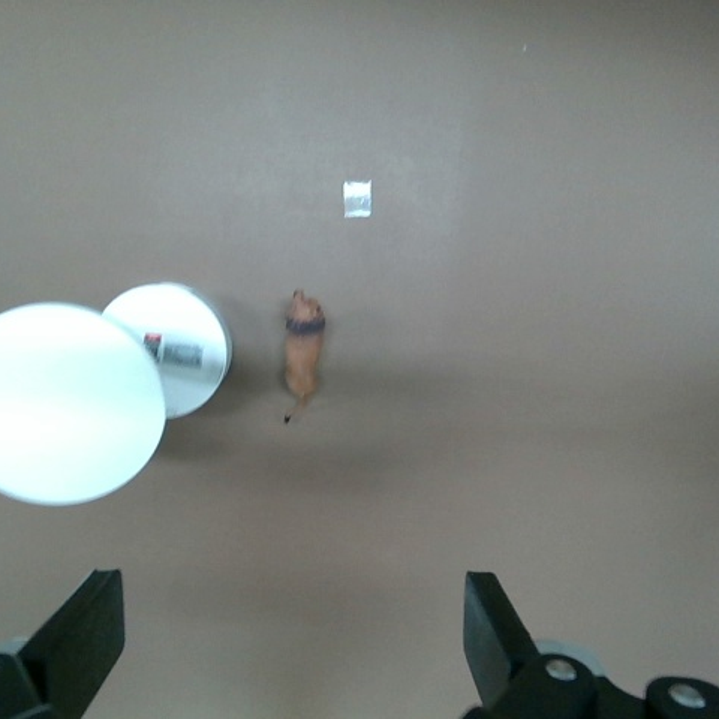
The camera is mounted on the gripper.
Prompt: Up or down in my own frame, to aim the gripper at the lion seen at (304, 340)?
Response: up

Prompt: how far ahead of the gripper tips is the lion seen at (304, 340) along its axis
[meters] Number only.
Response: 0.321

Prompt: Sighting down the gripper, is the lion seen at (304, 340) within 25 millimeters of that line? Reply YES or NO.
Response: NO

